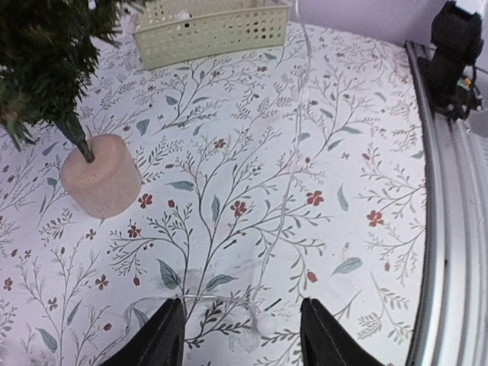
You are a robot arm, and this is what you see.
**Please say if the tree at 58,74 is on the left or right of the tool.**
left

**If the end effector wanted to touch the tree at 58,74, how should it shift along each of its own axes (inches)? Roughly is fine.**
Measured from the fingertips in gripper coordinates, the tree at 58,74 lies 5 inches left, 4 inches up and 3 inches forward.

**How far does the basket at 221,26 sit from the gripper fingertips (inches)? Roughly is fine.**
Approximately 17 inches.

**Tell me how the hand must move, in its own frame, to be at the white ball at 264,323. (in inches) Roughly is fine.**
It needs 1 inch right, 4 inches down and 2 inches forward.

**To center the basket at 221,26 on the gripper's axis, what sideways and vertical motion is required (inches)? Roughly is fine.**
The in-plane displacement from the gripper axis to the basket at 221,26 amounts to 1 inch left and 6 inches up.

